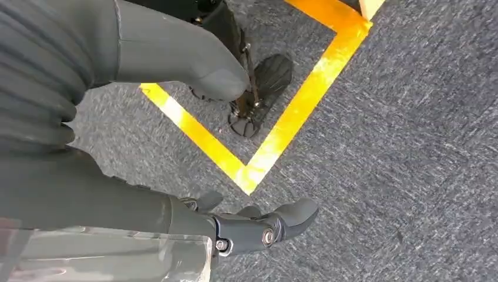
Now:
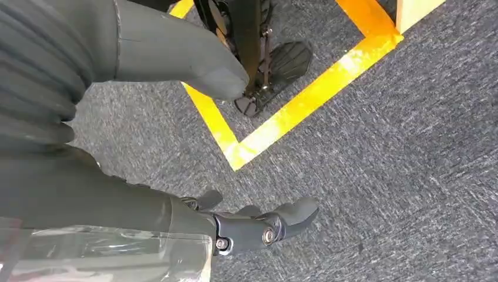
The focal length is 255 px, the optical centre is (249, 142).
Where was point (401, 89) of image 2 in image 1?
[387, 69]
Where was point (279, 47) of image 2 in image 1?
[260, 64]
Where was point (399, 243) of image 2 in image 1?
[437, 220]
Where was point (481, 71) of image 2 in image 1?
[455, 32]
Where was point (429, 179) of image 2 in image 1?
[444, 146]
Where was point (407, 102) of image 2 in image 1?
[397, 79]
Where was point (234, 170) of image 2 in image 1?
[248, 194]
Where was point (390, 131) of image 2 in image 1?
[390, 111]
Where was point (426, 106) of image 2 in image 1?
[415, 77]
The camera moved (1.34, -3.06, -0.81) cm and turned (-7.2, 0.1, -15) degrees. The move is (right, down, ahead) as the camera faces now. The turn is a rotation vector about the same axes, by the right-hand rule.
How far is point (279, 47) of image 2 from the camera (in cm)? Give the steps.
Match in image 1: (260, 64)
Lens distortion: small
Without the rotation = (260, 64) rotated by (7.2, -0.1, 15) degrees = (285, 34)
Disparity in y = 34 - 47 = -13 px
Pixels from centre = 34 - 142 = -108 px
Depth = (focal length * move down - pixels from centre * move ahead) / disparity = (255 * (-3.06) - (-108) * (-0.81)) / (-13) = (-780.3 - 87.48) / (-13) = -867.78 / (-13) = 66.8 cm
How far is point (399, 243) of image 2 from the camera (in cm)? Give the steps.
Match in image 1: (437, 220)
Lens distortion: small
Without the rotation = (437, 220) rotated by (7.2, -0.1, 15) degrees = (407, 230)
Disparity in y = 230 - 243 = -13 px
Pixels from centre = 230 - 142 = 88 px
Depth = (focal length * move down - pixels from centre * move ahead) / disparity = (255 * (-3.06) - 88 * (-0.81)) / (-13) = (-780.3 - (-71.28)) / (-13) = -709.02 / (-13) = 54.5 cm
